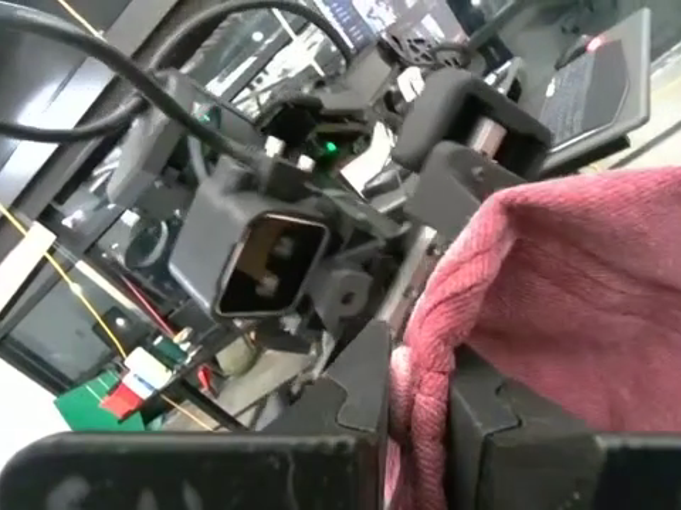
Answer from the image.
Prompt: How far into the scene is the spot at pixel (57,210), counting from the camera? Answer in feet.
Response: About 12.8 ft.

Prompt: How much farther into the scene does the spot at pixel (90,223) lie than the spot at pixel (141,30)? Answer in feet.
Response: About 2.9 ft.

Prompt: How much more distant than the spot at pixel (424,438) is the spot at pixel (74,204)? Answer in feet.
Response: About 12.4 ft.

Prompt: Which is more close to camera, the spot at pixel (57,343) or the spot at pixel (623,148)?
Response: The spot at pixel (623,148).

